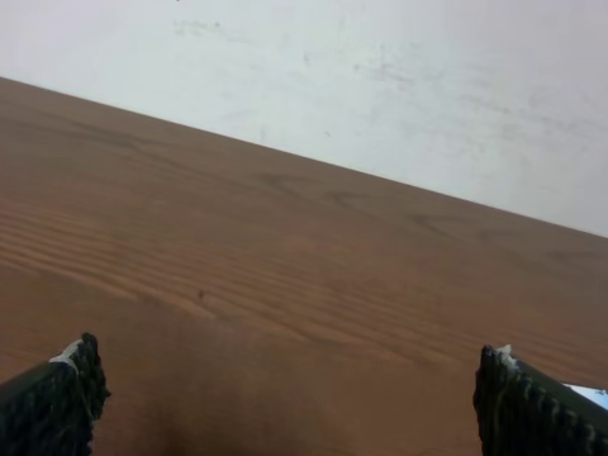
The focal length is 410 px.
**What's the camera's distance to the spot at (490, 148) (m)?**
about 0.593 m

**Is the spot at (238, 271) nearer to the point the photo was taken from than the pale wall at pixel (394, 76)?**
yes

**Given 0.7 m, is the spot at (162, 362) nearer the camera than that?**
yes

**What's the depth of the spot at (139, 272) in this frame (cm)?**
about 33.3 cm

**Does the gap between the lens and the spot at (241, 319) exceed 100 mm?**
yes

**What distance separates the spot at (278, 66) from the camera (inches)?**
about 21.6 in

